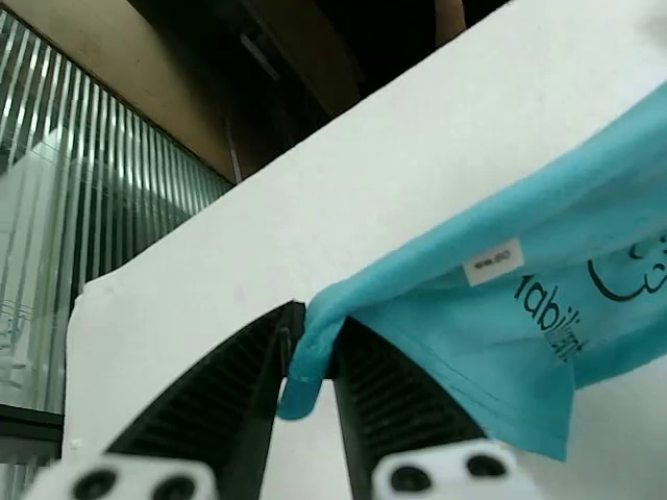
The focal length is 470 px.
Point (381, 194) is how far from the camera, in millimetres? No need to be exact.
494 mm
Tell me which of point (453, 140) and point (97, 263) is more distant from the lens.
point (97, 263)
Point (125, 214) vs point (302, 184), which is nearer the lens?
point (302, 184)
How far does point (97, 351) lie from the point of view of this shot, in millimetres? No need to be exact.
641 mm
Where along the depth axis is point (293, 167), counting from the camera, in millimetres? No need to be exact.
591 mm
Estimate how far point (453, 140) lies from point (97, 263) in the physical scene. Report lengths in millimetres. No need to be exact.
756 mm
